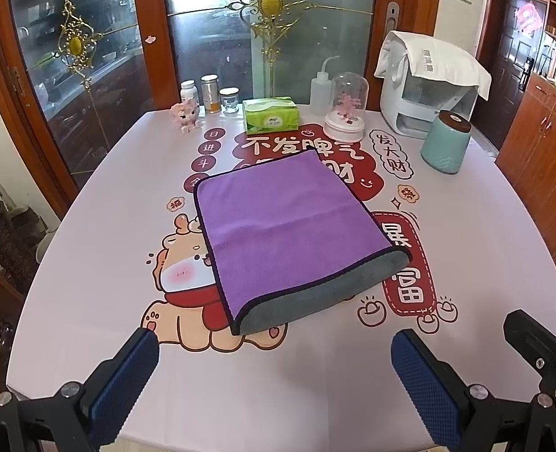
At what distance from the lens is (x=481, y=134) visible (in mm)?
2454

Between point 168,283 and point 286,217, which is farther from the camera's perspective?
point 286,217

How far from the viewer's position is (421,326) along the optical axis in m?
0.349

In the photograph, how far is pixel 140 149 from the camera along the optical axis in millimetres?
655

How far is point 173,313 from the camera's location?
361 millimetres

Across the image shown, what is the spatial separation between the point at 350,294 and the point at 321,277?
5.1 cm

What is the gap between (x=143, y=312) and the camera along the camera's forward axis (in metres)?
0.359

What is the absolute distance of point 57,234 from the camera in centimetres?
46.1

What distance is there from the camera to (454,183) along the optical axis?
0.580 meters

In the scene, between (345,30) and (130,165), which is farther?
(345,30)

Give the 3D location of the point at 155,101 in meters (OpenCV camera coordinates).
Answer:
(-0.407, -0.429, 0.805)

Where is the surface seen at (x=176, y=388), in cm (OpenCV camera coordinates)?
(-12.9, 20.2, 29.1)

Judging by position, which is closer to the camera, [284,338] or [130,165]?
[284,338]

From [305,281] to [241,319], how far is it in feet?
0.370

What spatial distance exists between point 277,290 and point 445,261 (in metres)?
0.303

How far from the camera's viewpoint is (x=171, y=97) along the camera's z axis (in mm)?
805

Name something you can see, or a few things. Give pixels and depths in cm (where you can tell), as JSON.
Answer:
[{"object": "green tissue box", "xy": [271, 114], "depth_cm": 64.7}, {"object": "glass dome", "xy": [345, 109]}, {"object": "teal canister", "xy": [446, 143], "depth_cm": 55.1}, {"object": "squeeze bottle", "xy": [321, 86], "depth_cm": 70.5}, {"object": "purple towel", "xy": [282, 235], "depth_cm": 45.2}, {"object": "white appliance", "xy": [427, 82]}]

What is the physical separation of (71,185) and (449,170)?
154.6 cm
